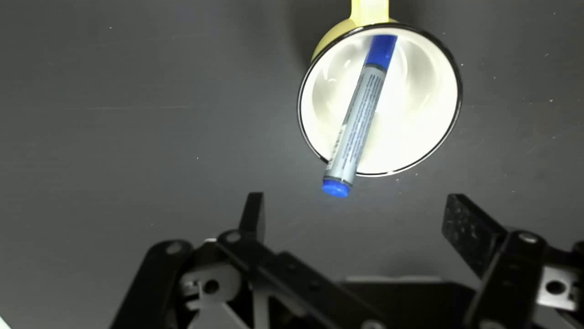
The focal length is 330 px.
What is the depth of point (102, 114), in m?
0.313
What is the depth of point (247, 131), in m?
0.310
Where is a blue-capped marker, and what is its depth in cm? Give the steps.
Location: (347, 150)
Edge pixels: (347, 110), (372, 118)
Span in pixels = √((372 − 347)² + (118 − 110)²) = 26 px
True span ≈ 1.6 cm
Distance = focal length × true span ÷ span in pixels = 330 × 1.6 ÷ 26 = 20.3 cm
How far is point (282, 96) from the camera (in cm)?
29.0
